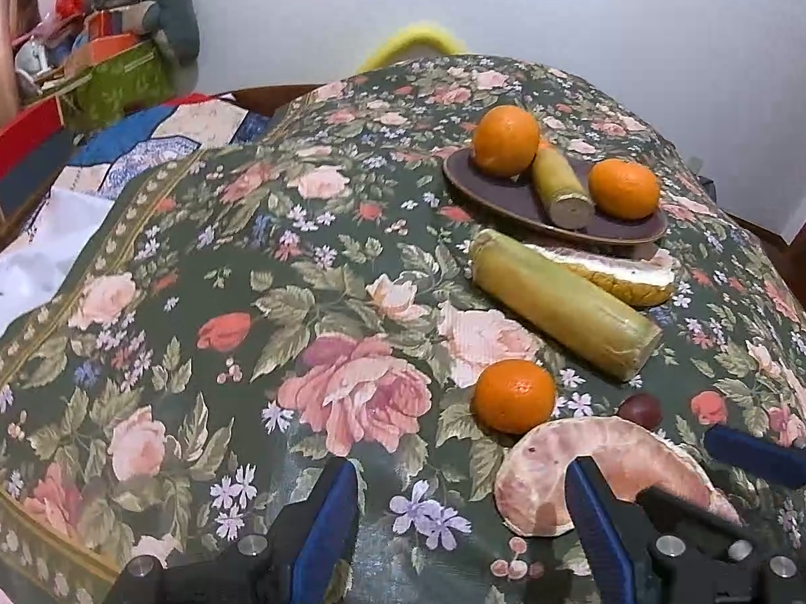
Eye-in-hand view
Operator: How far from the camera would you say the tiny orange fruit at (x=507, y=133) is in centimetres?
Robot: 29.2
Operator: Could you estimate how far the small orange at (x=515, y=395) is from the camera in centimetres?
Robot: 15.6
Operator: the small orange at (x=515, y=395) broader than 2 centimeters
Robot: Yes
